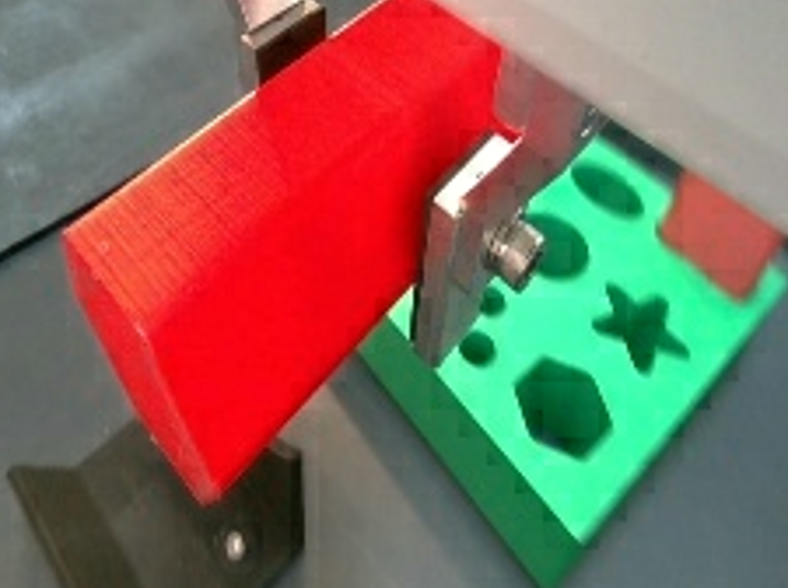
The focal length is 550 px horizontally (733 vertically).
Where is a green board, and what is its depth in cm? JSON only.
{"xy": [562, 393], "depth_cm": 32.7}
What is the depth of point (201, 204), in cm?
11.1
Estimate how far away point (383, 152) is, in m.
0.12
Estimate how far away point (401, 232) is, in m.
0.14
